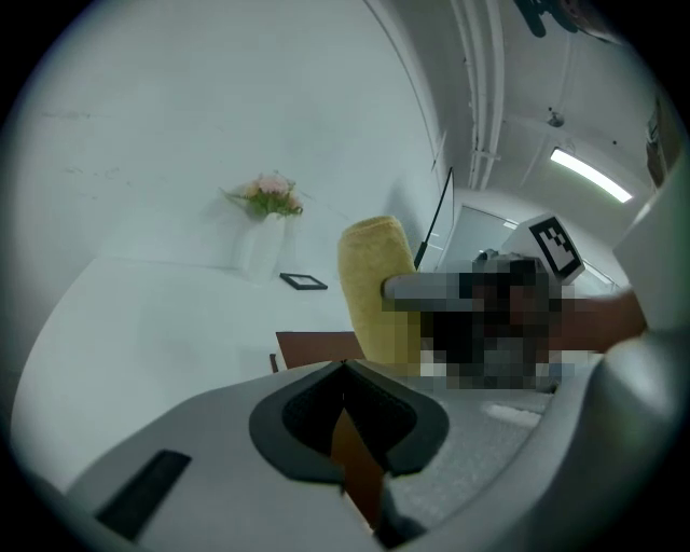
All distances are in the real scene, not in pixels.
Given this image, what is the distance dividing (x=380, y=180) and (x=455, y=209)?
251.1 centimetres

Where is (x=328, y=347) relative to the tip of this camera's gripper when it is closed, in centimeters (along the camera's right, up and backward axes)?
(-3.0, -4.9, -11.1)

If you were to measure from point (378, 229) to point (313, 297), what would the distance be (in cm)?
40.6

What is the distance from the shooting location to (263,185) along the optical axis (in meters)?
0.346

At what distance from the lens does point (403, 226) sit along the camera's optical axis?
4.446 feet

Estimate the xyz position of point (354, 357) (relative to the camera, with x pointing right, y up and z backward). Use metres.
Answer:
(0.016, -0.119, -0.223)

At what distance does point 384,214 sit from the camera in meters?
1.033

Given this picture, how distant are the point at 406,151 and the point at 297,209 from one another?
1056 millimetres

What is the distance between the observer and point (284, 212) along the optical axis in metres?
0.408

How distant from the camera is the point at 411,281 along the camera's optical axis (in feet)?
0.439

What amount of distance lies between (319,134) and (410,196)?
1016 millimetres

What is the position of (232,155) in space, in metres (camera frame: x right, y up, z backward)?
(-0.294, 0.320, -0.321)

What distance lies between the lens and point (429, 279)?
0.126 meters

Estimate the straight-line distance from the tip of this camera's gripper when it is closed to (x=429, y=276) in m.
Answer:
0.085

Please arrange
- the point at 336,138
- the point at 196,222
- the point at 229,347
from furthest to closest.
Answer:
1. the point at 336,138
2. the point at 196,222
3. the point at 229,347

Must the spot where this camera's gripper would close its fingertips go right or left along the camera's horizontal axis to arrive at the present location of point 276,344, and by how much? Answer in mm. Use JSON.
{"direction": "left", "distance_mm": 120}

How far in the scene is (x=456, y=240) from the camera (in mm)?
2489

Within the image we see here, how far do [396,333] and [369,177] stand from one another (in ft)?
2.835

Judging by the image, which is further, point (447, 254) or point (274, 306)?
point (447, 254)

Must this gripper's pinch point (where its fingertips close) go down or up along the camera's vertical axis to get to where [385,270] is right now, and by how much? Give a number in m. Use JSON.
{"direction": "up", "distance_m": 0.059}

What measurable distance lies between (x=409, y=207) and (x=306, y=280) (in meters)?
1.174

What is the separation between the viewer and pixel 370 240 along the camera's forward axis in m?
0.152

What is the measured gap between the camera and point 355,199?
30.13 inches

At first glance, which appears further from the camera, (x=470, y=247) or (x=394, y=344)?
(x=470, y=247)

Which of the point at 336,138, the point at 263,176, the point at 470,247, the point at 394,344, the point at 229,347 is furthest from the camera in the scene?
the point at 470,247

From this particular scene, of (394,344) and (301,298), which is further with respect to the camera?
(301,298)

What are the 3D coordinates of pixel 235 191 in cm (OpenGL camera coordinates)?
(-29.9, 23.6, -37.2)
